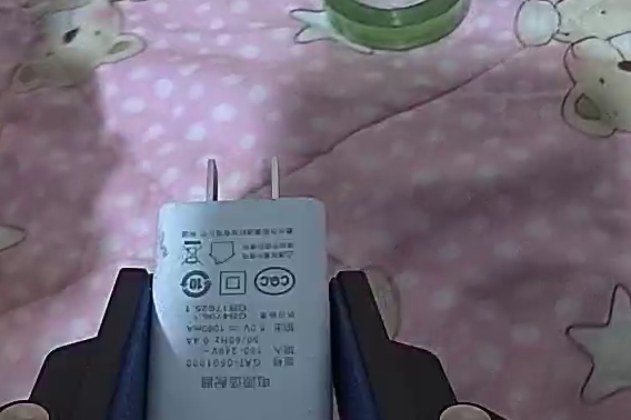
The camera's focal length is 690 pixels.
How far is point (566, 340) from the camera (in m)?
0.13
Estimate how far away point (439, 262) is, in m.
0.15
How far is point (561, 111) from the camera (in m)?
0.17
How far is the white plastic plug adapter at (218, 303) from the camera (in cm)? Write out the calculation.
True size: about 2.9 cm
Edge pixels: (154, 302), (329, 307)
Size in pixels = sqrt((329 - 154)^2 + (307 - 302)^2) = 175 px
Depth = focal length * true size / size in pixels = 690 * 2.9 / 175 = 11.4 cm
